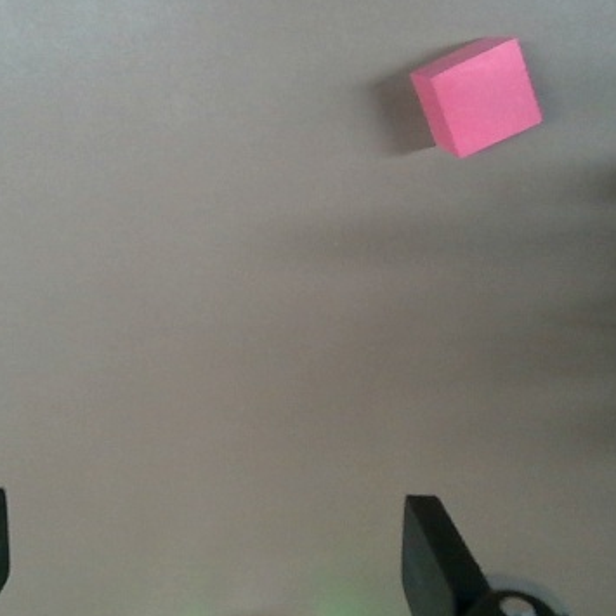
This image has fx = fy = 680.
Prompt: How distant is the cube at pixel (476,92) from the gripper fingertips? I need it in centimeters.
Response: 36.9

